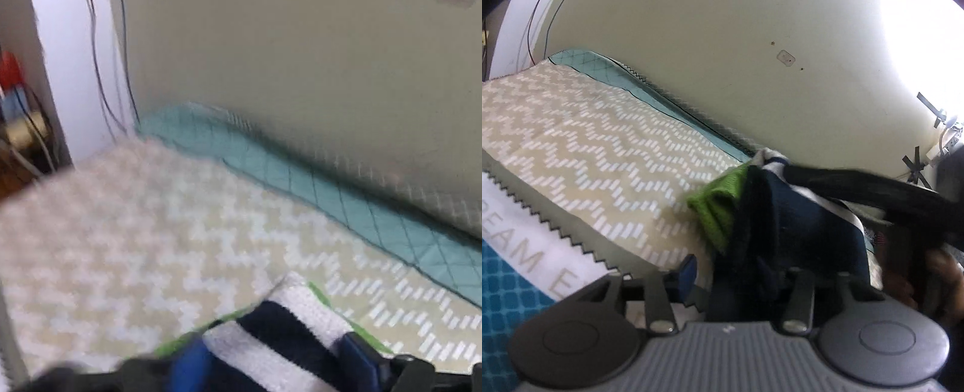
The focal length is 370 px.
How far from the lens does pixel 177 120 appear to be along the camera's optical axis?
55.5cm

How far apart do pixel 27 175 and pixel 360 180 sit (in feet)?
1.98

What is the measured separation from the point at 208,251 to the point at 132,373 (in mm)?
225

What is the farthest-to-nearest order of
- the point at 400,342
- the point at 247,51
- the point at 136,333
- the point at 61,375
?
the point at 247,51 > the point at 136,333 > the point at 400,342 > the point at 61,375

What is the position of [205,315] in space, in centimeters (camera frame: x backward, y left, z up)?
(-24.8, 2.5, -8.2)

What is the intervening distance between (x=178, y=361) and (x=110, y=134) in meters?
0.69

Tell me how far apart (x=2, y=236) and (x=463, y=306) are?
1.560ft

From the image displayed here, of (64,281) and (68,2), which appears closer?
(64,281)

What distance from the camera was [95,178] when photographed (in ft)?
1.57

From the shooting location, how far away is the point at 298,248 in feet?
0.95

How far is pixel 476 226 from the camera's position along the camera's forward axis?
0.26 m

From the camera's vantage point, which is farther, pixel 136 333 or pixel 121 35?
pixel 121 35

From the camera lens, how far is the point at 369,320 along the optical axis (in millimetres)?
211

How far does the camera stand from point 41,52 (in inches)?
23.00

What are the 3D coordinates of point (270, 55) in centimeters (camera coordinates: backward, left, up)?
(-40.6, -3.2, 16.2)

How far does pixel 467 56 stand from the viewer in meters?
0.24

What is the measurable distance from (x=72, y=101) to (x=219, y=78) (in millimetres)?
335

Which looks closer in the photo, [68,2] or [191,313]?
[191,313]

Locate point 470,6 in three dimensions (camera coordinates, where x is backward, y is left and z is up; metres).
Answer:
(-0.219, -0.168, 0.153)

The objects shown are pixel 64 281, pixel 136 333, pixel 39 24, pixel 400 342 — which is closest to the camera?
pixel 400 342

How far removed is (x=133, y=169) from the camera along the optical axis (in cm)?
47.3

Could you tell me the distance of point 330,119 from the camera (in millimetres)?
382

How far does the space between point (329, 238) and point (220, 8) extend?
12.55 inches
